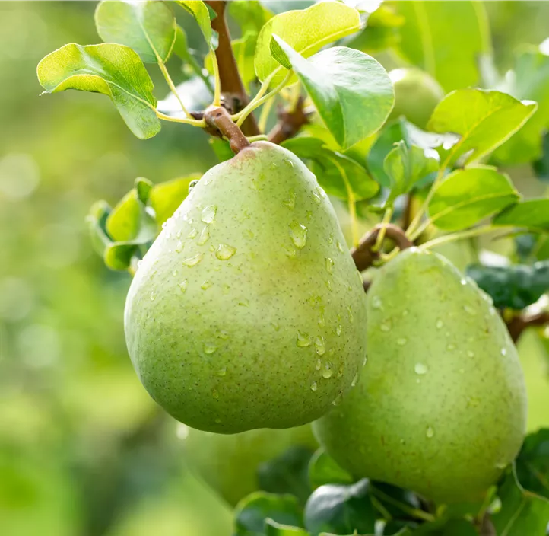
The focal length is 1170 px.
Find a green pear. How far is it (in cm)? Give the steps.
Position in the image: (248, 299)
Endpoints: (227, 432), (271, 144)
Span in the image = sqrt((271 - 227)^2 + (432 - 144)^2) = 291 px
True span ≈ 9.2 cm
Distance from the camera = focal length * true span / span in the image = 1170 * 9.2 / 291 = 37.0 cm
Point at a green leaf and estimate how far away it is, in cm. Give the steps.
Position in the image: (106, 80)
Endpoints: (49, 54), (154, 106)
Span in the image = sqrt((154 - 49)^2 + (106 - 54)^2) = 117 px
True span ≈ 3.8 cm
Distance from the camera = focal length * true span / span in the image = 1170 * 3.8 / 117 = 38.0 cm
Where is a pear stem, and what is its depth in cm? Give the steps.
Position in the image: (226, 127)
Endpoints: (207, 108), (244, 148)
Span in the image = sqrt((244 - 207)^2 + (148 - 108)^2) = 54 px
True span ≈ 1.8 cm
Distance from the camera = focal length * true span / span in the image = 1170 * 1.8 / 54 = 39.0 cm
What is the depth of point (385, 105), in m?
0.344
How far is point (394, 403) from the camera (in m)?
0.421
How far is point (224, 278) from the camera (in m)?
0.363
